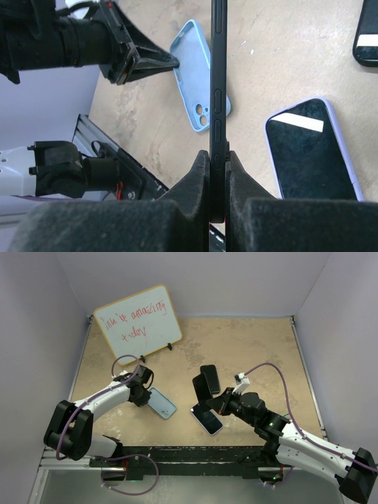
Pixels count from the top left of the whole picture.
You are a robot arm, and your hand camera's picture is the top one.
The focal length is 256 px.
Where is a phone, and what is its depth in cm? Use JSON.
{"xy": [218, 72], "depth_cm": 11.9}
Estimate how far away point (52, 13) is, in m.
0.257
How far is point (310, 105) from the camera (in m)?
0.252
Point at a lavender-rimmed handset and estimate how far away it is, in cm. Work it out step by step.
Pixel: (314, 151)
Edges: (272, 169), (345, 146)
Apparent span = √((345 - 272)² + (169 - 146)²) = 77 px
Actual span ≈ 7.6 cm
Distance from the camera = focal length · actual span / apparent span = 256 · 7.6 / 77 = 25.3 cm
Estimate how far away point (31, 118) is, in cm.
62.3
